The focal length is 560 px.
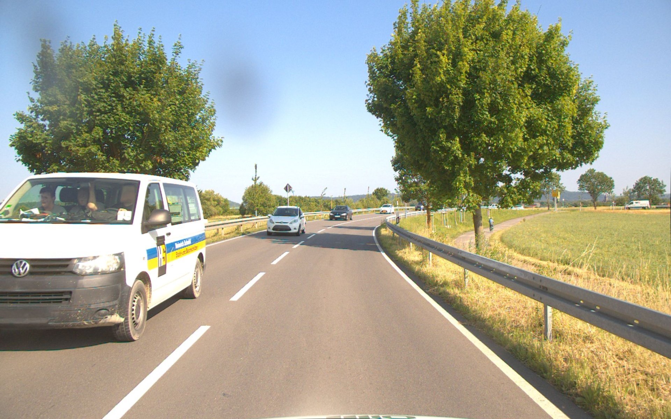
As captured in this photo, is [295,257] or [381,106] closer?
[295,257]

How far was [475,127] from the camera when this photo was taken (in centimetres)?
1799

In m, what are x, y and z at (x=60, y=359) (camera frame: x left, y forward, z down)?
(2.80, 5.63, 1.46)

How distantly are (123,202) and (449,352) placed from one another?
5174 mm

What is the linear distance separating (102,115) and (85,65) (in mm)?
2057

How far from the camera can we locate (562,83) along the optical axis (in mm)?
19487

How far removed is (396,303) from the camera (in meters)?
9.19

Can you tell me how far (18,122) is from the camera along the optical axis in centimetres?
2117

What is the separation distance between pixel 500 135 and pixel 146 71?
43.1 ft

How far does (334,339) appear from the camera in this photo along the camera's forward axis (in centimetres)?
660

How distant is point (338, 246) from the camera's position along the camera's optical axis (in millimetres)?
21816

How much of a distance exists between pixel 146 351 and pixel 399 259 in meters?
11.2

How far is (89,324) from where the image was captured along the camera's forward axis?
23.5 ft

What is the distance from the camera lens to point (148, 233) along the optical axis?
7.11 metres

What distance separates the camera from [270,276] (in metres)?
12.4

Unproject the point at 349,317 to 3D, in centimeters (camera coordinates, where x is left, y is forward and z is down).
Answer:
(-12, 788, 148)

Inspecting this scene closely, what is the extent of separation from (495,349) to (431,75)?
13899 mm

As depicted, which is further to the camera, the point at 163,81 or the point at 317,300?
the point at 163,81

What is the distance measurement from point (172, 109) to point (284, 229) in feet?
30.6

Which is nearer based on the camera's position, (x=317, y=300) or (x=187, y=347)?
(x=187, y=347)

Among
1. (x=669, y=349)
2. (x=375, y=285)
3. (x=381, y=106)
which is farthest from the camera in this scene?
(x=381, y=106)

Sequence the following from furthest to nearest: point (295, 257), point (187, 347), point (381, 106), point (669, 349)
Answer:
1. point (381, 106)
2. point (295, 257)
3. point (187, 347)
4. point (669, 349)

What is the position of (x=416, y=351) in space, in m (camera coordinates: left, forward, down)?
(-0.82, 6.12, 1.51)
